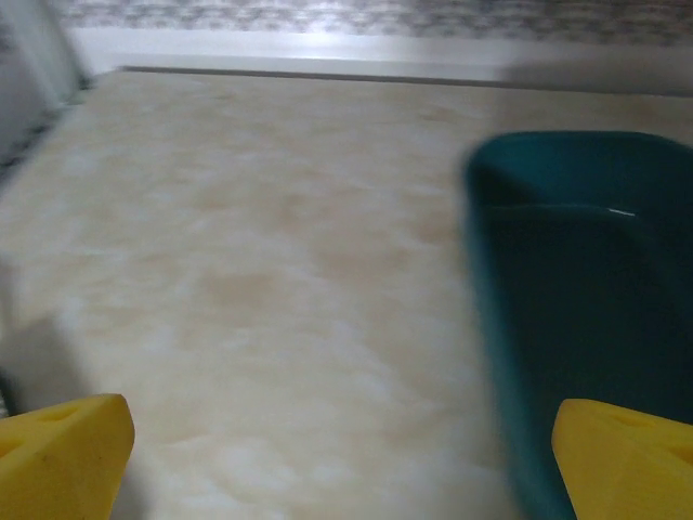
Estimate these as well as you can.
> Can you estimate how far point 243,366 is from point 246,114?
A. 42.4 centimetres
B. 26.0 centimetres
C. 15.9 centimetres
B
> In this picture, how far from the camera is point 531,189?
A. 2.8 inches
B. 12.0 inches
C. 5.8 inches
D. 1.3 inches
B
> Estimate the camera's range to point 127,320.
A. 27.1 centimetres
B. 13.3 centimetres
A
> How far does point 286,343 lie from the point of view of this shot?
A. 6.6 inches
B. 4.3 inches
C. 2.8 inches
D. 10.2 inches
D
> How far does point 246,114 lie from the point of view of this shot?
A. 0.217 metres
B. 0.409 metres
B
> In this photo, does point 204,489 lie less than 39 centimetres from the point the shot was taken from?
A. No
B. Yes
B
